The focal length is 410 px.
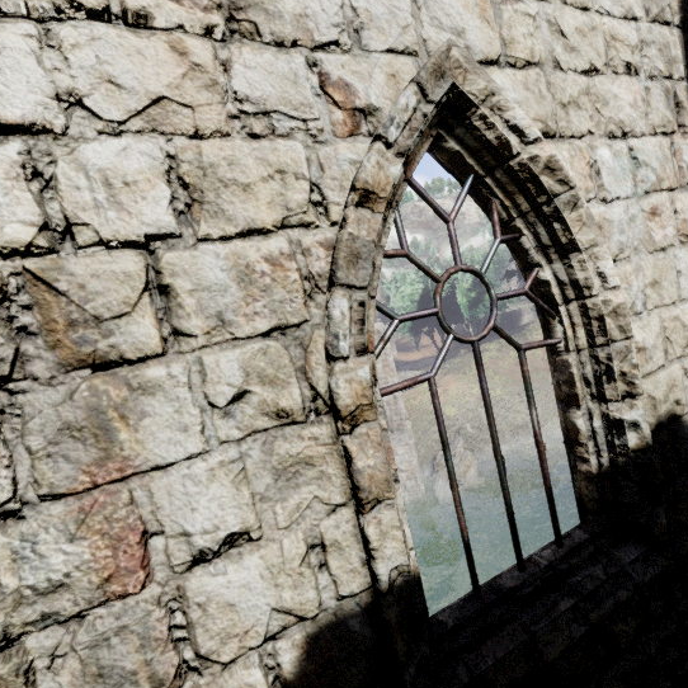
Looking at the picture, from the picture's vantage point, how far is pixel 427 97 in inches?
83.5

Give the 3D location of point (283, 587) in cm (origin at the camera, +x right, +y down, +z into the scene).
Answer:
(-25, 102, 168)

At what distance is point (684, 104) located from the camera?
10.3ft

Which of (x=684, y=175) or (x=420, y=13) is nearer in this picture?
(x=420, y=13)

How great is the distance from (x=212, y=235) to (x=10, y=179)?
642 millimetres

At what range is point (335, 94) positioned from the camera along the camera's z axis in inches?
76.5

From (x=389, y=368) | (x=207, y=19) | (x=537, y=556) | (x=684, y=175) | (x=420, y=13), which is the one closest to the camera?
(x=207, y=19)

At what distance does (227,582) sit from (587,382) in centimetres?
245

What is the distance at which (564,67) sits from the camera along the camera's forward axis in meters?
2.59

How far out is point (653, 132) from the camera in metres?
2.94

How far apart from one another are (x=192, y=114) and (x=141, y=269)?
0.66m

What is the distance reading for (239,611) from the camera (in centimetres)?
161

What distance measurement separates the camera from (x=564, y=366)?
2730 mm

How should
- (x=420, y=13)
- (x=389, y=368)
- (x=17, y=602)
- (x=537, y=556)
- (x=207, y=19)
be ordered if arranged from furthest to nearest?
1. (x=389, y=368)
2. (x=537, y=556)
3. (x=420, y=13)
4. (x=207, y=19)
5. (x=17, y=602)

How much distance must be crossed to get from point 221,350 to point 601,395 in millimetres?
2449

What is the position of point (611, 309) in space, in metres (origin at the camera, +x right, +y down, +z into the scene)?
(1.75, -0.22, 2.57)

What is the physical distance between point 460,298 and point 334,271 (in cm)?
3846

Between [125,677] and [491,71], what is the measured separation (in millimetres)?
3313

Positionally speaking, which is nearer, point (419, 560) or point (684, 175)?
point (684, 175)

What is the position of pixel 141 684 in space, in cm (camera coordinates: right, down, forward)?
(-73, 123, 147)

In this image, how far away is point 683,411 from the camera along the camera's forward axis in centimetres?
288

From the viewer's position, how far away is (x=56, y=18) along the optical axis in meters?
1.54

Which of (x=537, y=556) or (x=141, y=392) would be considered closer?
(x=141, y=392)
